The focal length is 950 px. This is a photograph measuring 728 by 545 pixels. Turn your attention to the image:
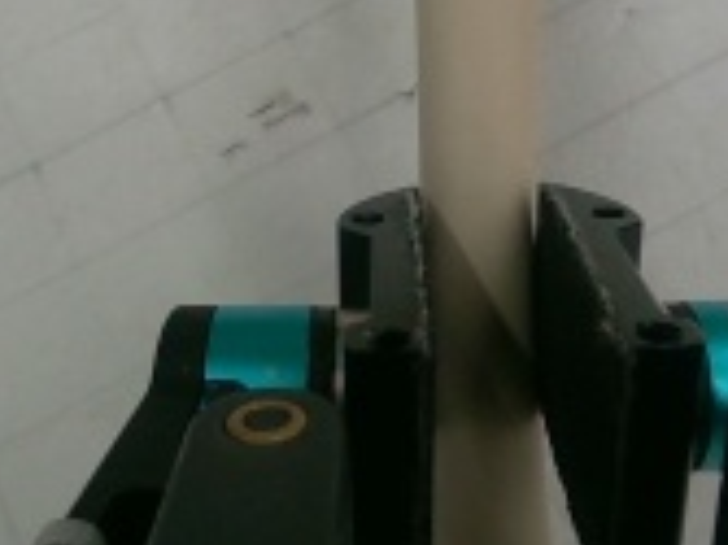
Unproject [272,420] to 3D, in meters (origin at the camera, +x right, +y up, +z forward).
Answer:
(-0.007, -0.011, 0.070)

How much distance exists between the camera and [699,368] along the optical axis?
0.07 meters

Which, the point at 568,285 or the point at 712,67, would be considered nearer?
the point at 568,285

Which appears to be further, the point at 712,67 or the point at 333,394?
the point at 712,67

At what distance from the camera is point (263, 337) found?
83 millimetres

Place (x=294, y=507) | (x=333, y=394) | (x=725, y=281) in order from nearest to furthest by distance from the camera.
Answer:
(x=294, y=507) < (x=333, y=394) < (x=725, y=281)

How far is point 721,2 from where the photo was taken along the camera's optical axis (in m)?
0.15

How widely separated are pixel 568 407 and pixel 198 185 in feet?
0.26

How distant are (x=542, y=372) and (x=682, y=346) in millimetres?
29

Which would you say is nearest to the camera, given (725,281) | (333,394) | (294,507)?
(294,507)

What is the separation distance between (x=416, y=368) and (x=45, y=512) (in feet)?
0.28

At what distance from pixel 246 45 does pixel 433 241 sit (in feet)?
0.22

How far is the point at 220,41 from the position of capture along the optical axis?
156mm

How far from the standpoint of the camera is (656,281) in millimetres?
138

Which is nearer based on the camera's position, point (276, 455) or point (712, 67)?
point (276, 455)

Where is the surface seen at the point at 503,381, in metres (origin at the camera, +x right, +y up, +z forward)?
(0.015, -0.012, 0.103)

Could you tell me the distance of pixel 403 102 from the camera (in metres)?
0.15

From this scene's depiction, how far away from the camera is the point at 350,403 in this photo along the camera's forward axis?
0.251 feet

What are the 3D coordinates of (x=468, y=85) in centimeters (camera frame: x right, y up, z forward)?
(1.1, 1.9, 9.5)

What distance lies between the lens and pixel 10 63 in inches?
6.28

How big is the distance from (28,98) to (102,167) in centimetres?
1.9

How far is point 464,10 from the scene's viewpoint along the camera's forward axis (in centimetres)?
9.4

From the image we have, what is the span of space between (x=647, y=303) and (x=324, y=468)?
0.108 ft
